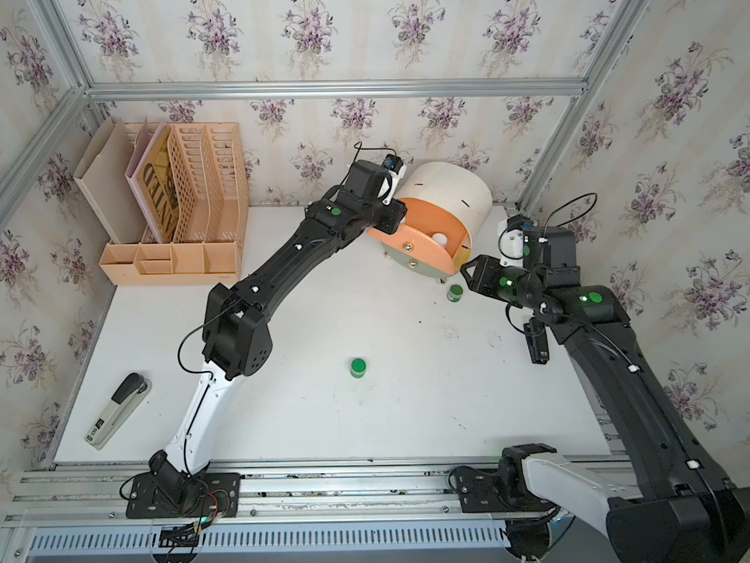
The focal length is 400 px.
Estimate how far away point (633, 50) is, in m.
0.86
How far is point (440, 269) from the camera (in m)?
0.86
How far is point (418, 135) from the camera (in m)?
1.10
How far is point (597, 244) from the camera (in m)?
0.99
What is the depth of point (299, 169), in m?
1.18
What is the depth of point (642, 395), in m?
0.44
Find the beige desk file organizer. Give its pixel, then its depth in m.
(195, 196), 1.217 m
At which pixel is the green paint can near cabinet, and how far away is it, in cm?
(453, 295), 100.2 cm
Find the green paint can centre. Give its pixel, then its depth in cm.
(358, 365), 88.1 cm
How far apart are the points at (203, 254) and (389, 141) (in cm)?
58.8
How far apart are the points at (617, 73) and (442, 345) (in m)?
0.73
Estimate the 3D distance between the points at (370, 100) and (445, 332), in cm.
60.7
